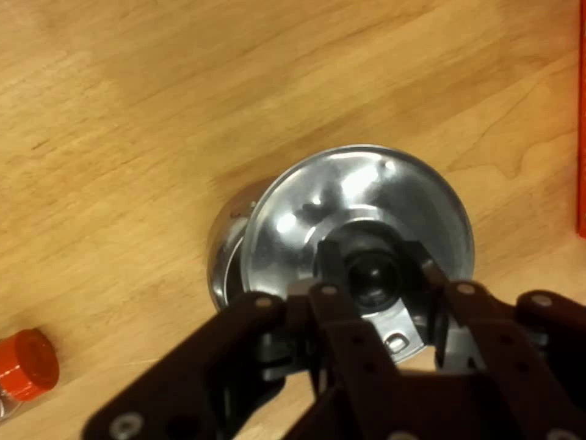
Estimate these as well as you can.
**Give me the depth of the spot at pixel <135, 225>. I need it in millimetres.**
Approximately 306 millimetres

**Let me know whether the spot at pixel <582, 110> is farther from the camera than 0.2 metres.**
Yep

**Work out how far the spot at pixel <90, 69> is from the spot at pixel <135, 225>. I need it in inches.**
Approximately 4 inches

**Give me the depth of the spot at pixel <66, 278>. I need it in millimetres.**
Approximately 306 millimetres

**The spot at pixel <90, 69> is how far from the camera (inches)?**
Approximately 11 inches

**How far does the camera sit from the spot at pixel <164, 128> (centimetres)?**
Approximately 29 centimetres

